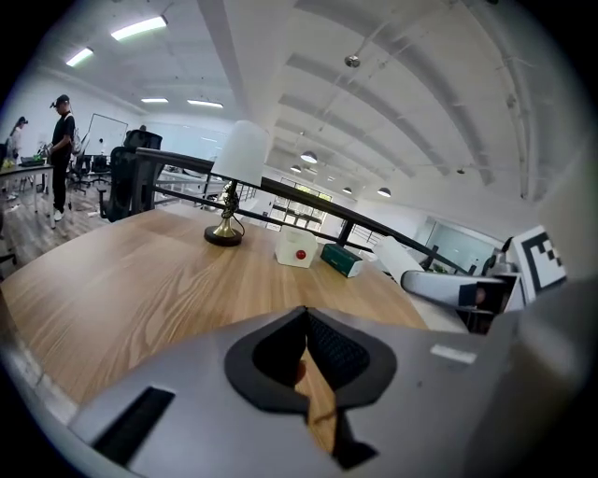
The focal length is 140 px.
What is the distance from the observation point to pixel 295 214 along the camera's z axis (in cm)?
606.1

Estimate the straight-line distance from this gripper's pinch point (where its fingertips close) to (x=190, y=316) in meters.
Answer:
0.208

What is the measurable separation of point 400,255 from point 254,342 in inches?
7.33

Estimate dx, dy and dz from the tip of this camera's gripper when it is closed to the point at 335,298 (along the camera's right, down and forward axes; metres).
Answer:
(0.091, 0.116, 0.264)

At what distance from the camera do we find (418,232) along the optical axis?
15.246 ft

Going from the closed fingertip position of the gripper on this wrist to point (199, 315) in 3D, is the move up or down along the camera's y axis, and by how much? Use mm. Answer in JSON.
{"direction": "down", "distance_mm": 73}

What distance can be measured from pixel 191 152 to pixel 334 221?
624.0 cm

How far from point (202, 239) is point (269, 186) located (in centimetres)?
50.5

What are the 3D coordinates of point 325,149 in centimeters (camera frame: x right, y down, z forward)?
(94.2, -338.1, 481.3)

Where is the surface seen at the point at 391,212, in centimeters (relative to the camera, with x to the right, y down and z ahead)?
(382.4, -110.8, 534.8)

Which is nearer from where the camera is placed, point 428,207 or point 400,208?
point 428,207

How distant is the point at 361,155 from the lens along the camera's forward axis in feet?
14.778

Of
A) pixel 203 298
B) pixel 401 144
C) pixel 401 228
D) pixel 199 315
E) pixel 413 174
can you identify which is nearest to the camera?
pixel 199 315

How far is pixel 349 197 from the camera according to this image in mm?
6351

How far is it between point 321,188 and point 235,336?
22.171 feet

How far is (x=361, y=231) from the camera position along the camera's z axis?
6087mm

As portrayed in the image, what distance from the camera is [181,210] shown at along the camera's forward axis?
559 mm

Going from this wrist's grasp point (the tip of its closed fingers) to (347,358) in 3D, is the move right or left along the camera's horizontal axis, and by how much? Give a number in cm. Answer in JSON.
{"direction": "right", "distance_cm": 1.7}

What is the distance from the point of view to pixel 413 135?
2605 millimetres

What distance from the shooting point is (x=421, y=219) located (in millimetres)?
4522

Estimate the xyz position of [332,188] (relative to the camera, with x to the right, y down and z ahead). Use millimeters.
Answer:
(1464, -2359, 6300)

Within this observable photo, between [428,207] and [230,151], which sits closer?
[230,151]

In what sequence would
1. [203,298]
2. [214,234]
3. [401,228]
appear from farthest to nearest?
[401,228] > [214,234] > [203,298]

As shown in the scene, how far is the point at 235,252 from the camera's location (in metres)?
0.419

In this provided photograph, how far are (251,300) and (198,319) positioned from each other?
11.0cm

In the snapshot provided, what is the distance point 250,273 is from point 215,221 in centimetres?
38.8

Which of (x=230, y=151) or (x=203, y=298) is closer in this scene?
(x=203, y=298)
